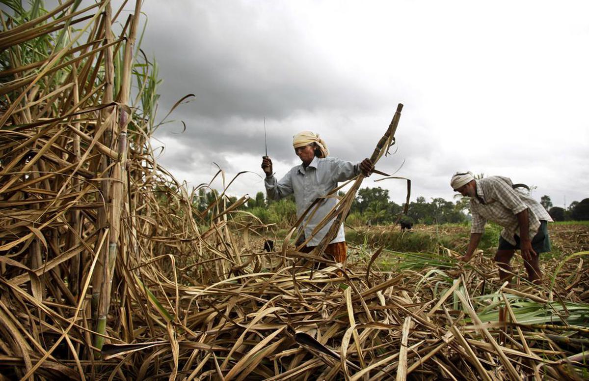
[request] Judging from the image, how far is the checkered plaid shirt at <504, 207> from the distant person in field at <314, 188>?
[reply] ~144.3 cm
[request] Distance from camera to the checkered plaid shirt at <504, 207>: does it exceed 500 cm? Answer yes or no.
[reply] no
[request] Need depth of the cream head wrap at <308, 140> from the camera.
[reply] ~281.3 cm
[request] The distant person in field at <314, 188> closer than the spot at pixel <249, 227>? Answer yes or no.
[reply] no
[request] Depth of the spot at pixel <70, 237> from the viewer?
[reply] ~129.3 cm
